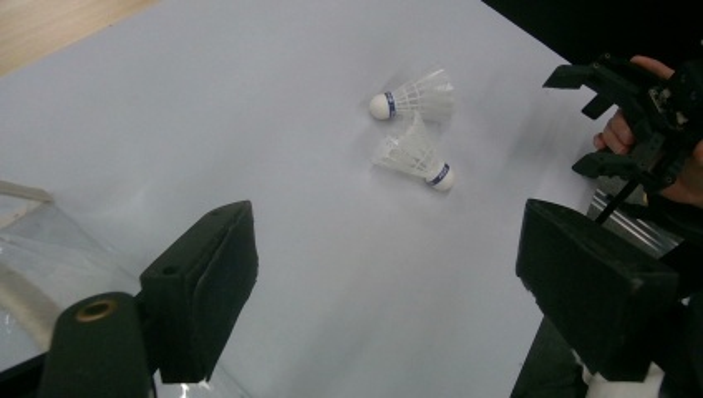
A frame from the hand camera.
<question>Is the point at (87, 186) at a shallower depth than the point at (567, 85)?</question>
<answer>Yep</answer>
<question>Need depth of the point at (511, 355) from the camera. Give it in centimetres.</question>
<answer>31.5 centimeters</answer>
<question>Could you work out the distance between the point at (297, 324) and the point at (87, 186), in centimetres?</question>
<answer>19.8 centimeters</answer>
